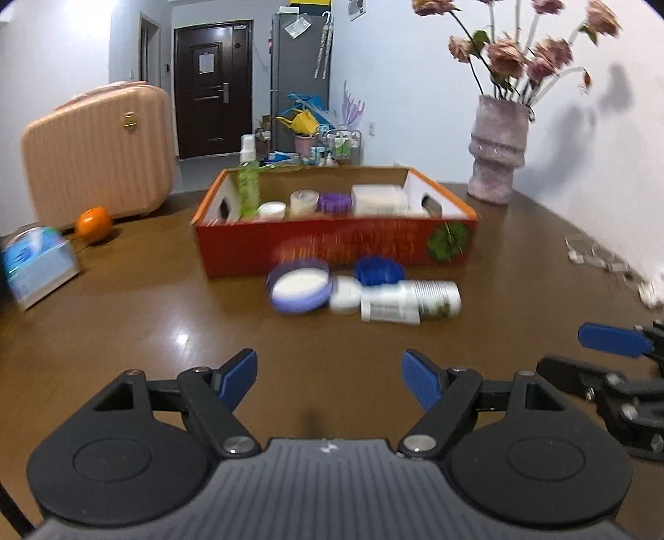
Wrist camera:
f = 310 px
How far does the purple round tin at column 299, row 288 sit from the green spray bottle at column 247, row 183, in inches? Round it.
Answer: That's roughly 10 in.
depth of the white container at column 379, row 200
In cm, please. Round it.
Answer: The depth is 47 cm.
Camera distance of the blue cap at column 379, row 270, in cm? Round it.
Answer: Depth: 32 cm.
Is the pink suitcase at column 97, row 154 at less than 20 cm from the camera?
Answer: No
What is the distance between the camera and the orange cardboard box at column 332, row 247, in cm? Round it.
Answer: Estimated at 33 cm.
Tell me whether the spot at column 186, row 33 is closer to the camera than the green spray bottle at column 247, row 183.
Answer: No
